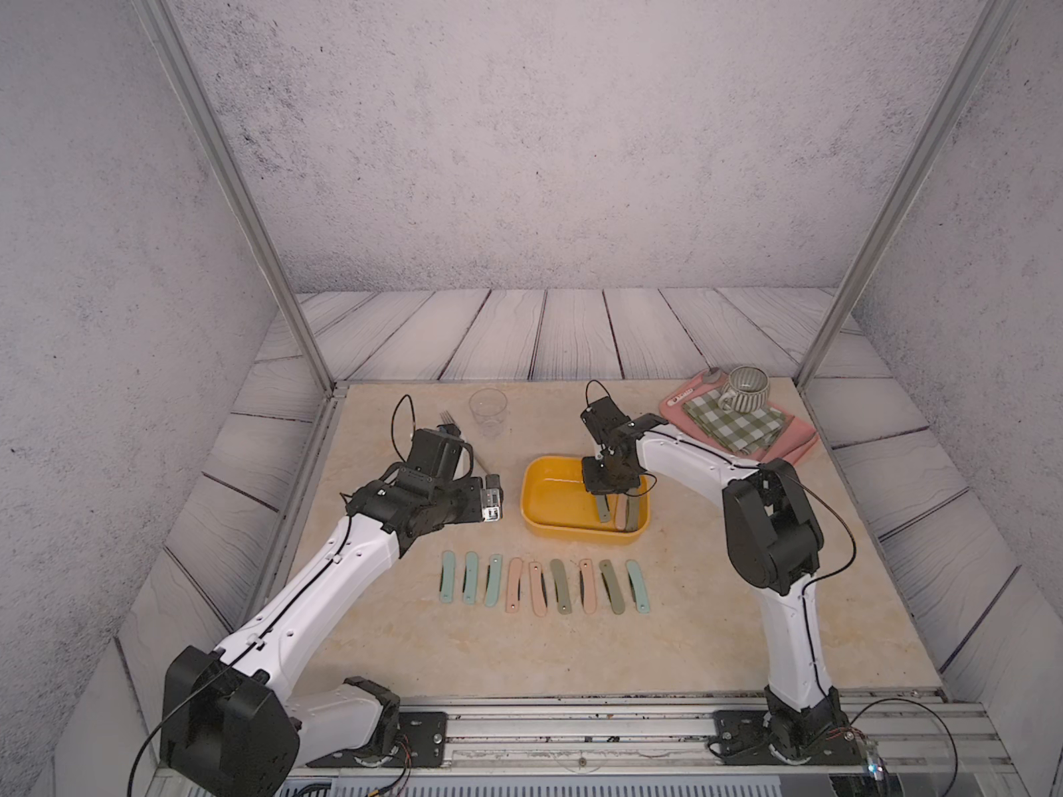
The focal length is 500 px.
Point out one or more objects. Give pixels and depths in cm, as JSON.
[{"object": "teal folding knife", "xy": [638, 589], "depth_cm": 89.2}, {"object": "grey green folding knife", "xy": [612, 587], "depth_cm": 90.3}, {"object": "olive green folding knife", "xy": [563, 596], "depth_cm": 89.0}, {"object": "clear drinking glass", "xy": [489, 416], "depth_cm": 114.7}, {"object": "green checkered cloth", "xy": [745, 433], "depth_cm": 112.0}, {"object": "aluminium front rail", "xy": [513, 745], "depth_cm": 74.9}]
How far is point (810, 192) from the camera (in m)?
0.921
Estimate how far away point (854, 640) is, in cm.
83.9
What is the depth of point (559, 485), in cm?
104.1
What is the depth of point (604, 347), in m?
1.200
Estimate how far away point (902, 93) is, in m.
0.802
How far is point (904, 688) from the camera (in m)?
0.808
